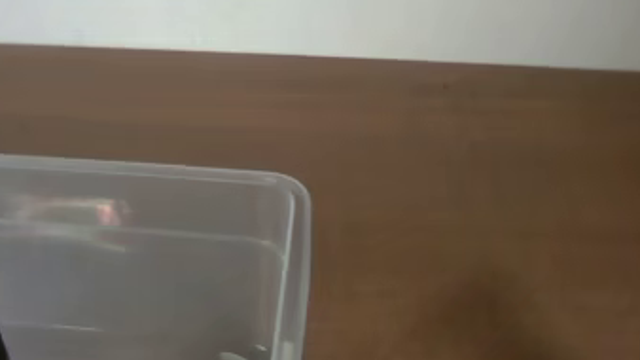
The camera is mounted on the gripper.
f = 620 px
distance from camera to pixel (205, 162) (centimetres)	45.6
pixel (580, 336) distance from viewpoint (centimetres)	33.3
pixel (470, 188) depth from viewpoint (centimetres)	43.9
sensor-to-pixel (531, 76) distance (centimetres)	59.9
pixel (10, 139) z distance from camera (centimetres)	47.0
